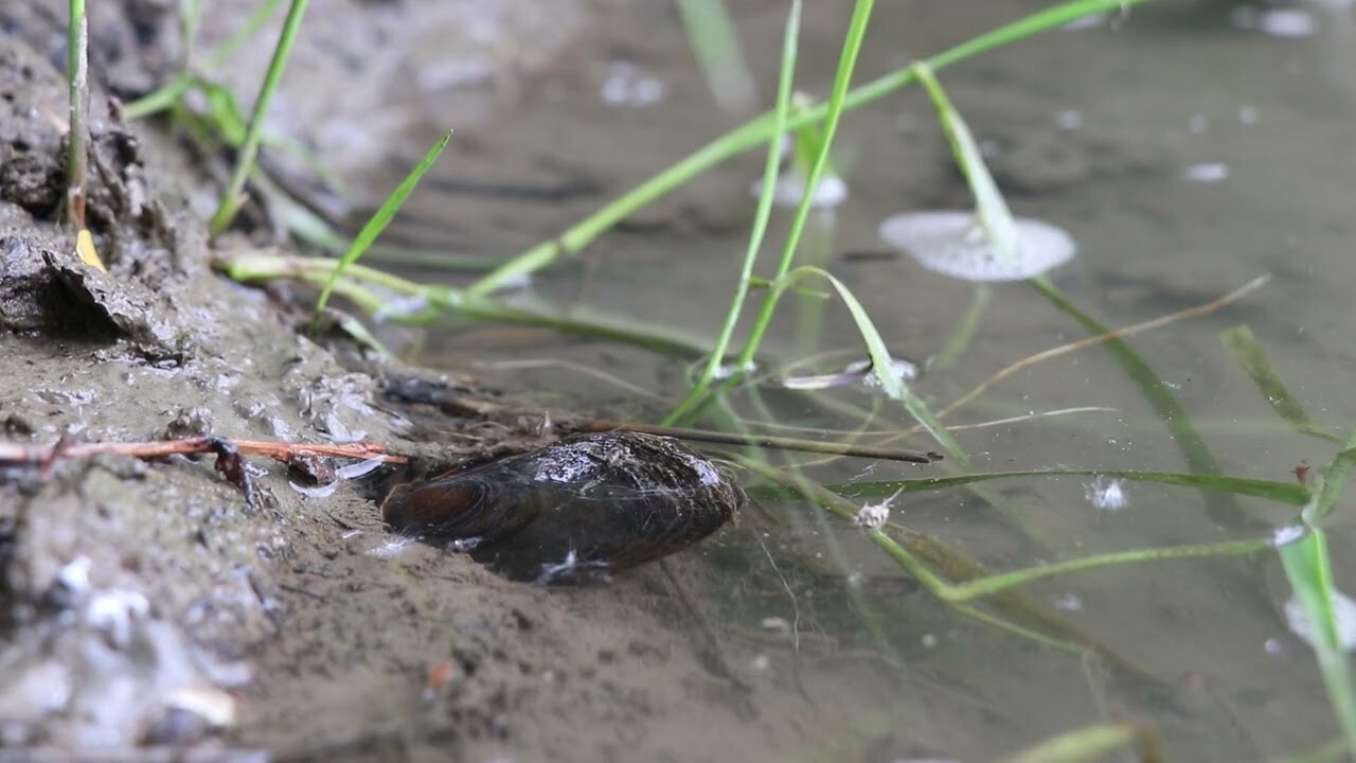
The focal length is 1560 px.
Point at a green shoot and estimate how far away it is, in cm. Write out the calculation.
Pixel: (381, 218)
Endpoints: (316, 312), (449, 131)
Span in the image = sqrt((449 - 316)**2 + (312 - 131)**2) = 225 px
Actual span ~ 5.3 cm
Depth = focal length * actual span / span in the image = 1560 * 5.3 / 225 = 36.7 cm
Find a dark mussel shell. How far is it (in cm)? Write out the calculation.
Pixel: (574, 506)
Endpoints: (387, 521), (742, 492)
Span in the image = sqrt((742 - 387)**2 + (521 - 492)**2) = 356 px
Actual span ~ 7.6 cm
Depth = focal length * actual span / span in the image = 1560 * 7.6 / 356 = 33.3 cm
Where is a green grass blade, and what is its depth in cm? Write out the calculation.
Pixel: (1160, 478)
Endpoints: (749, 491), (1355, 454)
Span in the image = sqrt((1355 - 749)**2 + (491 - 454)**2) = 607 px
Actual span ~ 13.3 cm
Depth = focal length * actual span / span in the image = 1560 * 13.3 / 607 = 34.2 cm
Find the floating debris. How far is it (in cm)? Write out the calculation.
Pixel: (975, 246)
Endpoints: (880, 235), (1073, 255)
Span in the image = sqrt((1073 - 880)**2 + (255 - 235)**2) = 194 px
Actual span ~ 6.1 cm
Depth = focal length * actual span / span in the image = 1560 * 6.1 / 194 = 49.1 cm
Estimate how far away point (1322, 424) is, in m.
0.368
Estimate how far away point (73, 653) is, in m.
0.276
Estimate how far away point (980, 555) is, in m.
0.332
